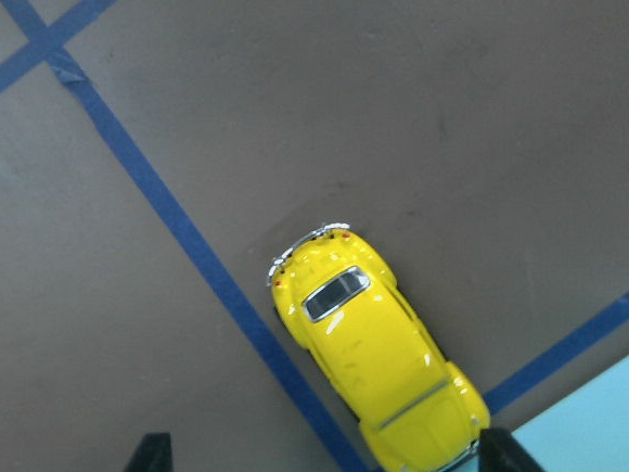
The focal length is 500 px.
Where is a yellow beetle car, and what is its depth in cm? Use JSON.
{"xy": [341, 304], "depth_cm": 18.4}
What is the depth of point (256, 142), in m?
0.21
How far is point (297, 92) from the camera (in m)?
0.21
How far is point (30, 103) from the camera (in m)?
0.22
